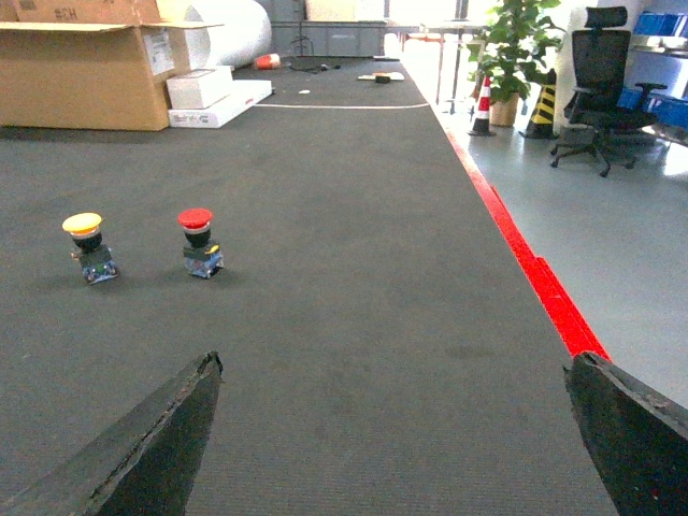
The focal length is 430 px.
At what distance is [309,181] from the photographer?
838 mm

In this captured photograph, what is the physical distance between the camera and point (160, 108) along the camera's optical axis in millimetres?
1127

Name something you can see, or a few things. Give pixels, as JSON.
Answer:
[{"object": "plant", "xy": [515, 48]}, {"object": "office chair", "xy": [597, 81]}]

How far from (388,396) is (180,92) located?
1.07 meters

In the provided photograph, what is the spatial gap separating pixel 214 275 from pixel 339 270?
0.15m

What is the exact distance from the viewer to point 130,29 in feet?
3.32

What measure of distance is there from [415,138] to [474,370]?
0.81 meters

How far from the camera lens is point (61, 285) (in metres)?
0.51

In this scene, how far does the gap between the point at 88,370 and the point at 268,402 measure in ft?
0.57

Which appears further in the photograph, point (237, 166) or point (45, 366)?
point (237, 166)

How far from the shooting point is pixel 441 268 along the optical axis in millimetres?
562

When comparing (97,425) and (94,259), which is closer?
(97,425)

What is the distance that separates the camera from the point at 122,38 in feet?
3.35

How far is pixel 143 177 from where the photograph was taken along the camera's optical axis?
2.779 feet

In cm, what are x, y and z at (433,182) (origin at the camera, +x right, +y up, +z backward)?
(16.0, 16.3, -84.4)

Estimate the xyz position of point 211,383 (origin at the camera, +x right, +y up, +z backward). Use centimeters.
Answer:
(-3.1, -2.6, -9.5)

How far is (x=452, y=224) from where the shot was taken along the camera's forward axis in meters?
0.68

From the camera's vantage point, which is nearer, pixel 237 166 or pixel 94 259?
pixel 94 259
